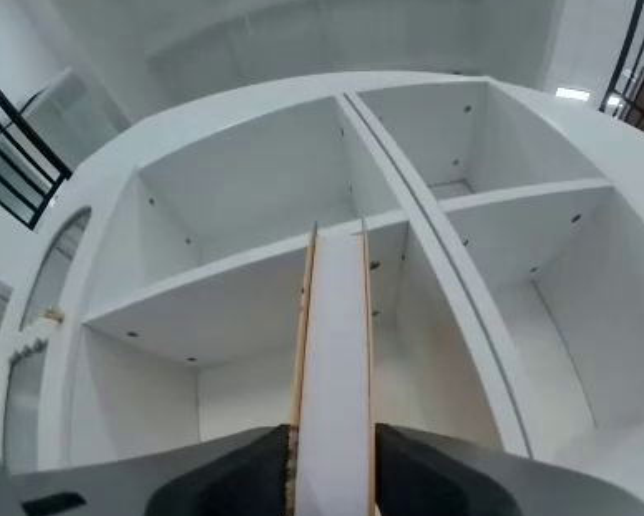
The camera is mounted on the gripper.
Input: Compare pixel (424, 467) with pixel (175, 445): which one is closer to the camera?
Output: Pixel (424, 467) sits closer.
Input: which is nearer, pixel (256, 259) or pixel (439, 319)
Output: Looks like pixel (439, 319).
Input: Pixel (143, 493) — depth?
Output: Looks like 3.4 centimetres.
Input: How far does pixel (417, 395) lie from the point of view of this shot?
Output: Close to 32.9 centimetres.
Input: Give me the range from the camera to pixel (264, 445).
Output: 7.5 centimetres from the camera.
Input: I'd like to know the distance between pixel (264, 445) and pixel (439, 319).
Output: That's roughly 17.5 centimetres.
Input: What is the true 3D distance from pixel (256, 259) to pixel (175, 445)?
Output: Just about 33.8 centimetres.
